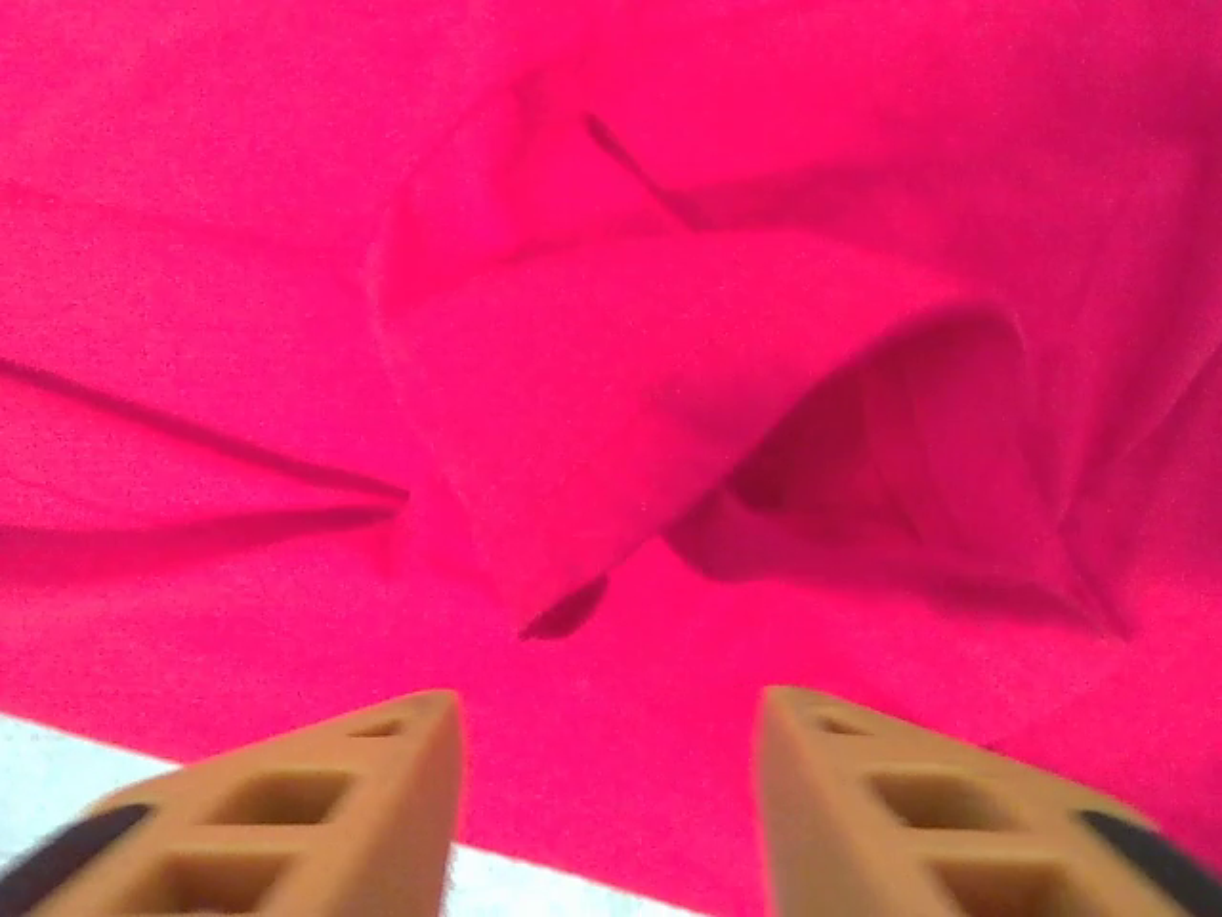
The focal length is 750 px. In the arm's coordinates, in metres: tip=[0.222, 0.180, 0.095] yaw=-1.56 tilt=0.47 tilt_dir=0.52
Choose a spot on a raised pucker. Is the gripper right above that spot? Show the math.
Raised pucker: pixel (631, 383)
Spot straight below the gripper: (695, 587)
Offset right in the picture ~ -0.007 m
Offset up in the picture ~ 0.044 m
Picture right, in the arm's axes = (cos(yaw), sin(yaw)) = (cos(-1.56), sin(-1.56)) = (0.011, -1.000)
Picture up, in the arm's axes = (-sin(yaw), cos(yaw)) = (1.000, 0.011)
Move = offset right * picture right + offset up * picture up = -0.007 * (0.011, -1.000) + 0.044 * (1.000, 0.011) = (0.044, 0.007) m
Target = tip + move = (0.222, 0.180) + (0.044, 0.007) = (0.266, 0.187) m
Length of the move = sqrt(0.044**2 + 0.007**2) = 0.045 m
Lined up (within 0.02 m)? 0.045 >= 0.02, so no
